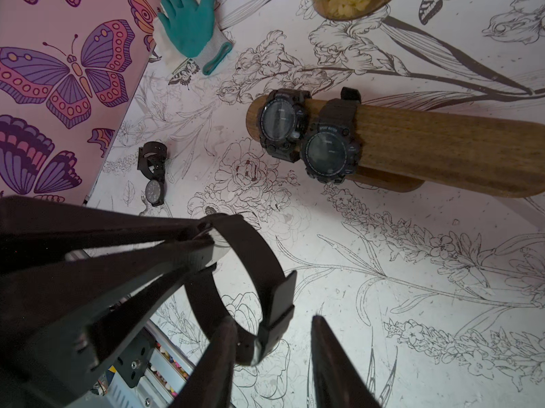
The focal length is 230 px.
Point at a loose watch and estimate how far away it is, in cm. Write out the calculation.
Pixel: (154, 172)
Opposite edges: (150, 203), (153, 141)
Size in the image = √((153 - 150)² + (203 - 141)²) = 62 px
Real size ≈ 10.2 cm
Depth = focal length · real size / size in the image = 230 · 10.2 / 62 = 37.8 cm
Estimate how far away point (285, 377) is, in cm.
26.7
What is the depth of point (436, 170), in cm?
17.6
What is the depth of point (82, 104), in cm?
51.5
